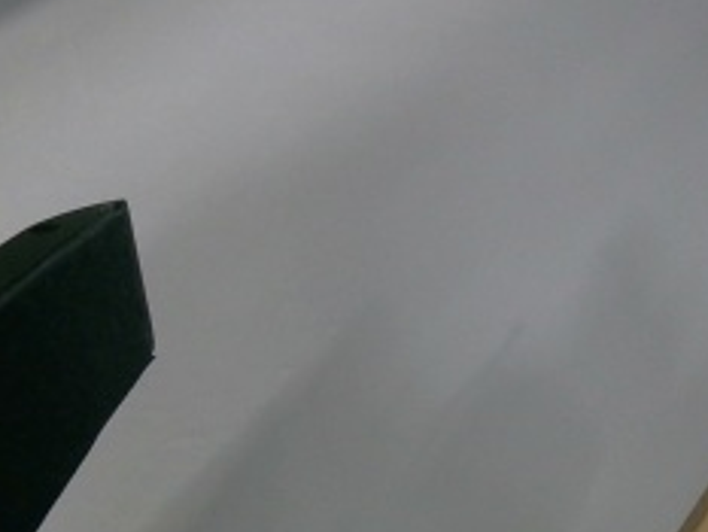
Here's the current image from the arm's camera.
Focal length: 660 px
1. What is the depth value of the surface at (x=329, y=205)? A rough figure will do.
The surface at (x=329, y=205) sits about 15 cm away.
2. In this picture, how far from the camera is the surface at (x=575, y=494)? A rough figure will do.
Close to 12 cm.
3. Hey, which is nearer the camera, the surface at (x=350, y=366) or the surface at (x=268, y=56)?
The surface at (x=350, y=366), it seems.
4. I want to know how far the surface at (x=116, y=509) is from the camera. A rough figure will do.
It's 12 cm away.
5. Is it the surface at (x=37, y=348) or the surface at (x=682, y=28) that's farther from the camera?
The surface at (x=682, y=28) is further.
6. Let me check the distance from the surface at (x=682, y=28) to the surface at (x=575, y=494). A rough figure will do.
The distance is about 13 cm.
